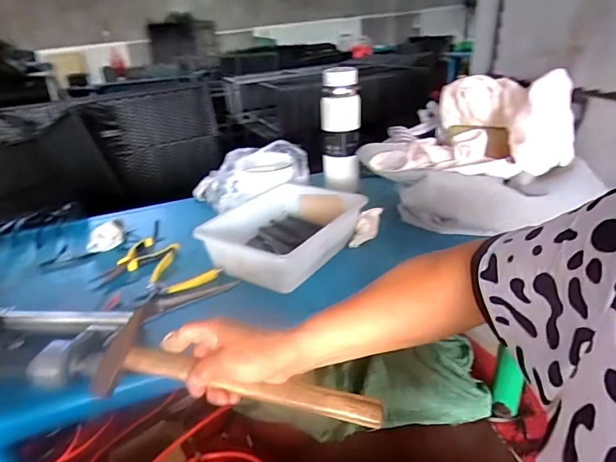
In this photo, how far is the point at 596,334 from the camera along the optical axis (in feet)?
0.741

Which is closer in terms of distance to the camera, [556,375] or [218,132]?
[556,375]

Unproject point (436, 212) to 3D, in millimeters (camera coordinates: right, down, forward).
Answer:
(236, -34, 779)

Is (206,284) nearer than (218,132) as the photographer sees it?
Yes

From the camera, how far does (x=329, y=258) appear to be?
714 mm

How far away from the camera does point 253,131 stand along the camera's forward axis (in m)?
1.855

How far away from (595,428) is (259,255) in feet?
1.511

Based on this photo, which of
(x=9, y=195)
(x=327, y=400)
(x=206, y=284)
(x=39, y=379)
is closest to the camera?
(x=327, y=400)

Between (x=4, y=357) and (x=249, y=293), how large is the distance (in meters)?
0.332

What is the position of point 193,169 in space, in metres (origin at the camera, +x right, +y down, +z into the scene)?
(-0.558, -0.297, 1.958)

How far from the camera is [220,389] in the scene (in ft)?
1.268

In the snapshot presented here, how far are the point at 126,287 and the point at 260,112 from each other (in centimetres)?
146.7

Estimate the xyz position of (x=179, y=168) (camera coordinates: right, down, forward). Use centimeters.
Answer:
(-62.2, -30.1, 194.1)

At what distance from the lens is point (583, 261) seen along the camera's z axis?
0.798 ft

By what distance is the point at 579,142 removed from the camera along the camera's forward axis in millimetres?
785

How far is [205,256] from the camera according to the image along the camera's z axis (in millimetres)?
765

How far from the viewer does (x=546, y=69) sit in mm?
849

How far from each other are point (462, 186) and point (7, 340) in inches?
29.36

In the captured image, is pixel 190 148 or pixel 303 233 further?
pixel 190 148

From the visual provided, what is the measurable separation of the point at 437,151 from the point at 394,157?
0.082m

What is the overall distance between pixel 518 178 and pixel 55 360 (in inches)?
31.50

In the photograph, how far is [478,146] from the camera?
2.612 ft

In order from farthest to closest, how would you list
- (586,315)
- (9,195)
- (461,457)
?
(9,195), (461,457), (586,315)
